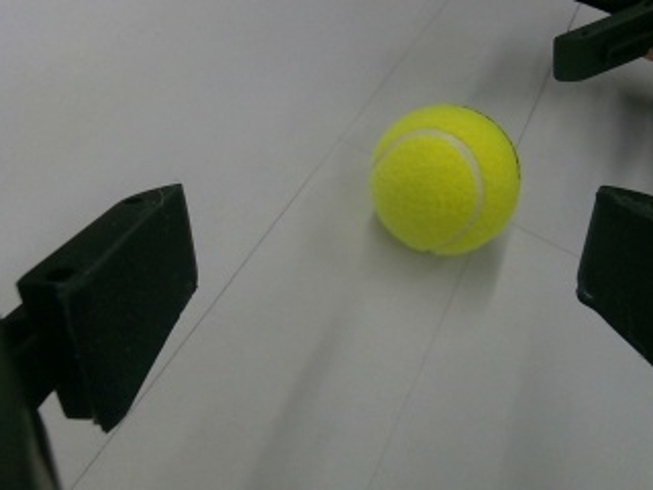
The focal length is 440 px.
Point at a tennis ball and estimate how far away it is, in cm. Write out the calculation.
Position in the image: (443, 184)
Edges: (370, 179), (519, 179)
Size in the image = 519 - 370 = 149 px
Physical size: about 6.2 cm
Depth = focal length * physical size / size in the image = 440 * 6.2 / 149 = 18.3 cm
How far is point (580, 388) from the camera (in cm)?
19.5
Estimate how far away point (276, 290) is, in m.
0.20
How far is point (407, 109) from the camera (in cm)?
27.4
